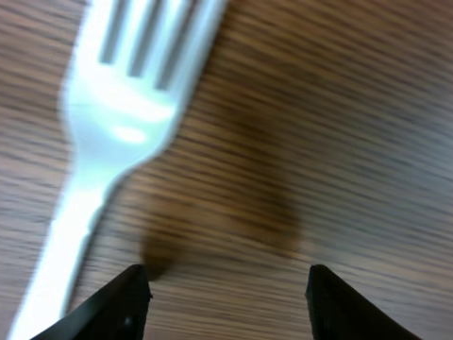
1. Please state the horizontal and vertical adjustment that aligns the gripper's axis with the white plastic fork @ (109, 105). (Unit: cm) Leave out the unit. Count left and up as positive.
+3.0, +5.3
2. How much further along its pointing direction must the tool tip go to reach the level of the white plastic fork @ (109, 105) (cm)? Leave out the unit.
0.7
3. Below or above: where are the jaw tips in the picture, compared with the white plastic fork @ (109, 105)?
below
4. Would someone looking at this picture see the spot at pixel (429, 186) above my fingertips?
yes
